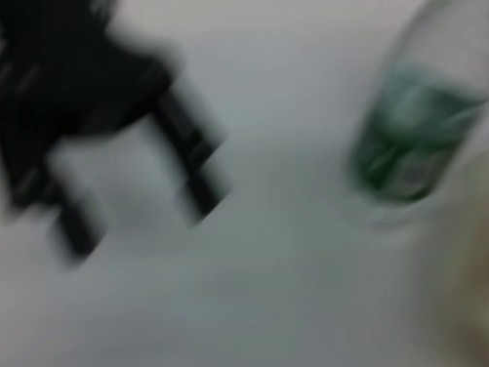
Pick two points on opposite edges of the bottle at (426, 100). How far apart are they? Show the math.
Actual size ≈ 5.3 cm
Edges: (383, 80), (475, 124)
Size in pixels = sqrt((475 - 383)^2 + (124 - 80)^2) = 102 px
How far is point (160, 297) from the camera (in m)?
0.338
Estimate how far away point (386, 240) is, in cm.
37.0
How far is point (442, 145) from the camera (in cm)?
31.2
